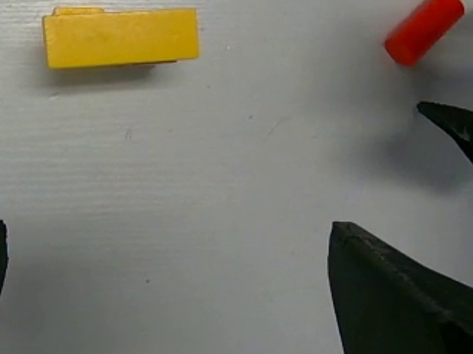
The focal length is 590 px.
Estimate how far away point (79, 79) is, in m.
0.34
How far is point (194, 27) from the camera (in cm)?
29.3
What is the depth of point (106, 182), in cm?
35.4
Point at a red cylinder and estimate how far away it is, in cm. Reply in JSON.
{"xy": [436, 17], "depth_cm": 37.6}
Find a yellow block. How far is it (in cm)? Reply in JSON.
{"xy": [82, 36], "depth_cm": 27.8}
